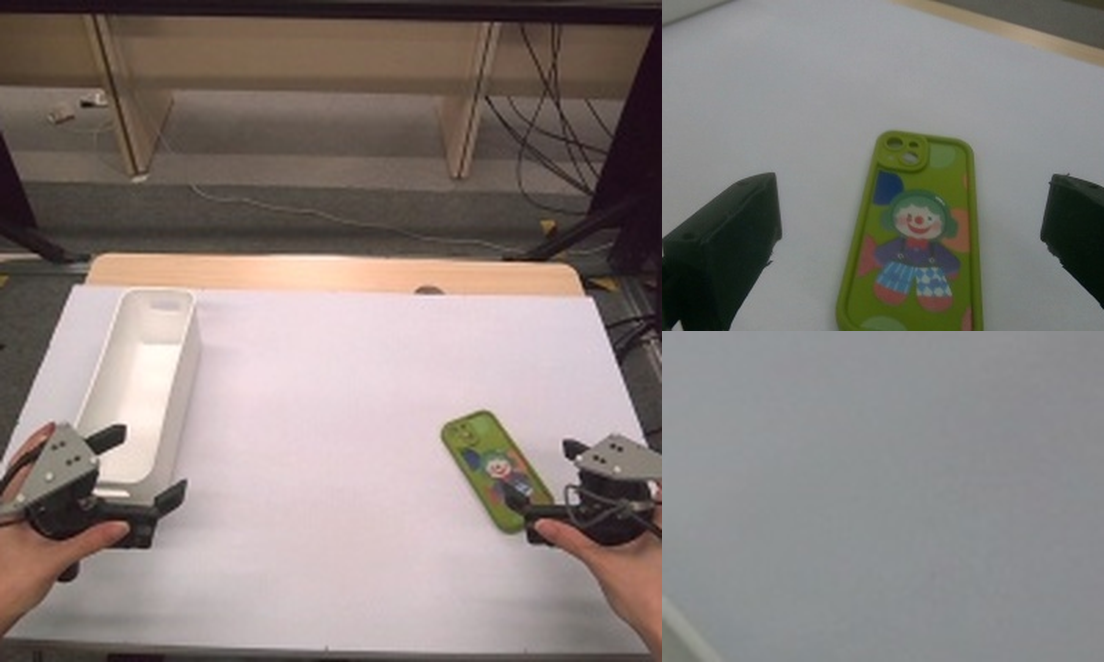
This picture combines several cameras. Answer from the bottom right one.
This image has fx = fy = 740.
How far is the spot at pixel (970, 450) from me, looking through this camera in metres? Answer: 0.335
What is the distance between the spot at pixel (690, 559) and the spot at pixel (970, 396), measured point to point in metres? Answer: 0.174
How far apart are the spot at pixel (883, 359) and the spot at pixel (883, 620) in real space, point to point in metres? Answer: 0.188
